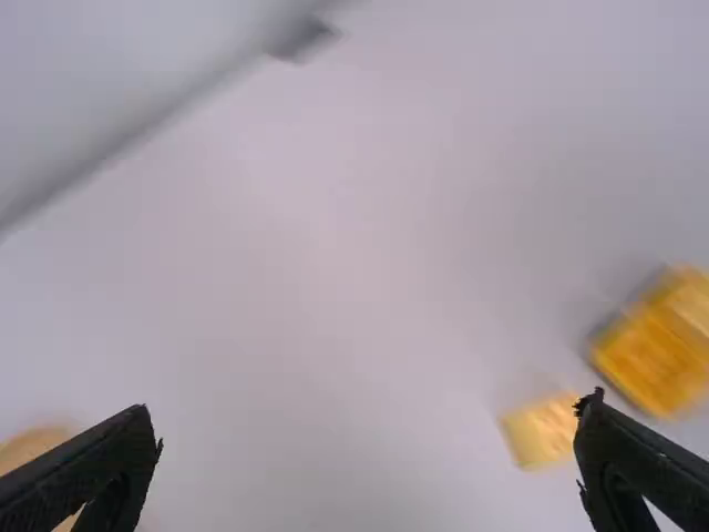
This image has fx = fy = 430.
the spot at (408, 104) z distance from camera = 39.4 centimeters
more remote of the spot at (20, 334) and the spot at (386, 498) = The spot at (20, 334)
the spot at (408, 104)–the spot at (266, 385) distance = 27.2 centimeters
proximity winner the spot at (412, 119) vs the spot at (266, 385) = The spot at (266, 385)
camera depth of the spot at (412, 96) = 39.8 centimeters
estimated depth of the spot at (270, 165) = 38.0 centimeters
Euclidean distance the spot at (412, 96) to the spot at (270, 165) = 14.5 centimeters
